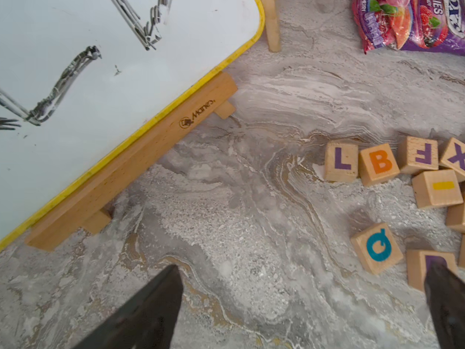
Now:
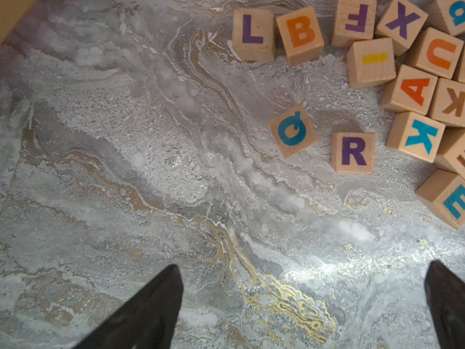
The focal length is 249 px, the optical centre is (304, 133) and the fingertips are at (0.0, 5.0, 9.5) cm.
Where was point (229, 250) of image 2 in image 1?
out of view
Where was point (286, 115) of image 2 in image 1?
[373, 231]
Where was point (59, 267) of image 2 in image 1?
out of view
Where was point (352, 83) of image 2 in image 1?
[421, 204]
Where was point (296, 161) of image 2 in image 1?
[374, 278]
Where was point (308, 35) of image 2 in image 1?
[386, 165]
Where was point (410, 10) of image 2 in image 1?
out of view
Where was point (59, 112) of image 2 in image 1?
[164, 218]
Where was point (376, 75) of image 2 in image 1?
[446, 199]
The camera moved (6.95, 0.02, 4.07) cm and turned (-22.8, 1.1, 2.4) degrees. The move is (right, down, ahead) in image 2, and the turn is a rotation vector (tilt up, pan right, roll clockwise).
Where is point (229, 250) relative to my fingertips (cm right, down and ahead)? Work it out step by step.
Match in image 1: out of view, so can't triangulate
Depth: about 21.6 cm
Right of the camera: about -6.5 cm
Down from the camera: about 9.5 cm
Offset = (right, down, depth) - fingertips = (-6.5, 9.5, 21.6) - (0.0, 5.0, 9.5) = (-6.5, 4.5, 12.1) cm
Between the fingers? no
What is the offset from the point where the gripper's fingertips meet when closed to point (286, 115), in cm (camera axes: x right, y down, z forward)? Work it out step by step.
Match in image 1: (373, 231)
Lens distortion: small
Without the rotation = (373, 231) rotated by (22.8, -1.1, -2.4) degrees = (365, 124)
Shift in x = 365 - 286 = 79 px
Pixels from centre = 365 - 304 = 61 px
Depth = (focal length * move right - pixels from centre * move ahead) / shift = (249 * 6.95 - 61 * 4.07) / 79 = (1730.55 - 248.27) / 79 = 1482.28 / 79 = 18.8 cm
Right of the camera = (x - centre x) * depth / focal length = (286 - 304) * 18.8 / 249 = -1.4 cm
Down from the camera = (y - centre y) * depth / focal length = (115 - 133) * 18.8 / 249 = -1.4 cm
Offset = (right, down, depth) - fingertips = (-1.4, -1.4, 18.8) - (0.0, 5.0, 9.5) = (-1.4, -6.4, 9.3) cm
Between the fingers? no
